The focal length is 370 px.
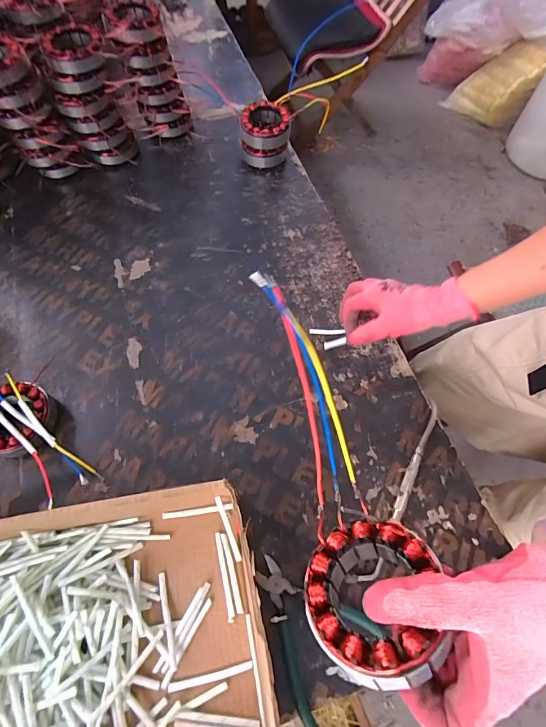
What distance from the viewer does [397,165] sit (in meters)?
1.446

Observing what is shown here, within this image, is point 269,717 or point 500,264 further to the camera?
point 500,264

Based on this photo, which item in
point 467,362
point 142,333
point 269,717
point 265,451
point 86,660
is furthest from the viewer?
point 467,362

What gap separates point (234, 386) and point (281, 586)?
0.235 metres

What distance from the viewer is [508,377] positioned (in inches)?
21.18

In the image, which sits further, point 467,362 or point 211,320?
point 467,362

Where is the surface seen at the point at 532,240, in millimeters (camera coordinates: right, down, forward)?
(255, -122, 371)

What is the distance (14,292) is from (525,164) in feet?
5.804

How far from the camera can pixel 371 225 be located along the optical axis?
1341 mm

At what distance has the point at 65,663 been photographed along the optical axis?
1.151 feet

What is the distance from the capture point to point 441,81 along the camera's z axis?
62.05 inches

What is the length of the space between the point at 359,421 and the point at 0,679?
0.430m

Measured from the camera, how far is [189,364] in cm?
51.7

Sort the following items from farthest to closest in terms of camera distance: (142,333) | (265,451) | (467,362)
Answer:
(467,362) → (142,333) → (265,451)

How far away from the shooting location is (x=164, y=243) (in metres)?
0.601

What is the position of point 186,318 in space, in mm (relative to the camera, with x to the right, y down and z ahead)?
(-127, -68, 544)

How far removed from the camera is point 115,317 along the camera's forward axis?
1.783 feet

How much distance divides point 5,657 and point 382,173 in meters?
1.626

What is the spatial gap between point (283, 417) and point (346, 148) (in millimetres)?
1361

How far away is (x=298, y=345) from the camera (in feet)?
1.096

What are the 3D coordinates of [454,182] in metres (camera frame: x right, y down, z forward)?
(0.690, -0.693, 1.413)

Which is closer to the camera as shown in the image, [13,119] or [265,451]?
[265,451]

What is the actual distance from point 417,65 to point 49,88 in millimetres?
1702
